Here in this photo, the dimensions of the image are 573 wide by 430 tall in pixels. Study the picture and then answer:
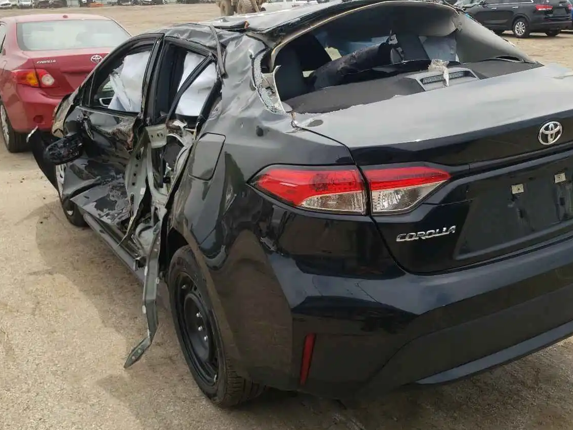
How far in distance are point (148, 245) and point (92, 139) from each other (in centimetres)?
140

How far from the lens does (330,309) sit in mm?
2123

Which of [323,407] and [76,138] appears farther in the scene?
[76,138]

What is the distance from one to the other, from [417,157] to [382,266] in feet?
1.24

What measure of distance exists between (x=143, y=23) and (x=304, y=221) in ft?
125

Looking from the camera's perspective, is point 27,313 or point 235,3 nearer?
point 27,313

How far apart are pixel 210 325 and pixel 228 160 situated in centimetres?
75

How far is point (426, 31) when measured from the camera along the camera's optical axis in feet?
10.8

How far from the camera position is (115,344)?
3.60 meters

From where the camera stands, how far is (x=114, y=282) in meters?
4.41

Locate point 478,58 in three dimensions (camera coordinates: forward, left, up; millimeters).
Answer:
(3246, -991, 806)

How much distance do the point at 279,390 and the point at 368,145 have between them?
1.40 m

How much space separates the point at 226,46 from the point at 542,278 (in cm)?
171

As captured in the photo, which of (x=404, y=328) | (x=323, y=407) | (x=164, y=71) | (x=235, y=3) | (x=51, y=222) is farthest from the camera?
(x=235, y=3)

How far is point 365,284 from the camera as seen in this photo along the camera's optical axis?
82.8 inches

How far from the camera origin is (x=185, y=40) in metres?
3.33

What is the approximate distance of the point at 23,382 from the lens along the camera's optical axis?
328 centimetres

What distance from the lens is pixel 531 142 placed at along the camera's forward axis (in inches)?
87.6

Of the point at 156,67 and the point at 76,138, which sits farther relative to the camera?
the point at 76,138

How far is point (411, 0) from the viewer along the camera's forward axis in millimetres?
3141

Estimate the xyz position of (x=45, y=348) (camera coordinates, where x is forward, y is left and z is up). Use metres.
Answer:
(3.60, 1.32, -0.73)

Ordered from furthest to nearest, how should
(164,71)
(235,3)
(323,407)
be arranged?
(235,3), (164,71), (323,407)

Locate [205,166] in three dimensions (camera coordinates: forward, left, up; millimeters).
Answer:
(2659, 333, 199)
